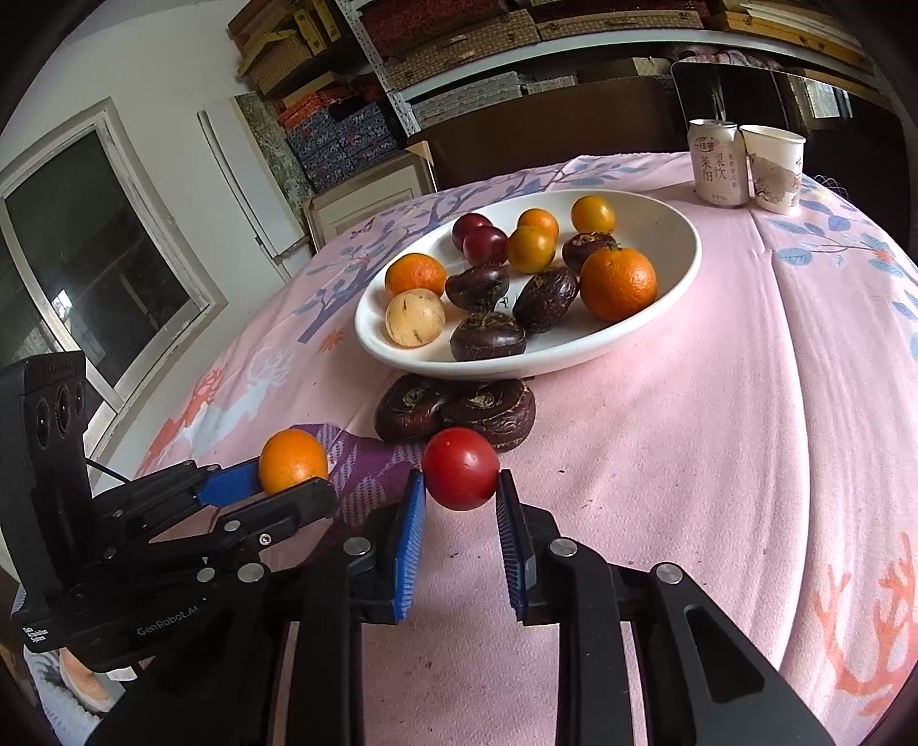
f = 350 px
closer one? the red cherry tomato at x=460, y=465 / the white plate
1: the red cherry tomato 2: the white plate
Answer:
1
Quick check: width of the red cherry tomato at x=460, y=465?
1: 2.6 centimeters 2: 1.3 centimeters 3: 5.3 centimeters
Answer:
1
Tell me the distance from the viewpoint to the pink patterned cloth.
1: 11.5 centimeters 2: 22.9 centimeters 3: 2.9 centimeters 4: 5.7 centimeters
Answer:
1
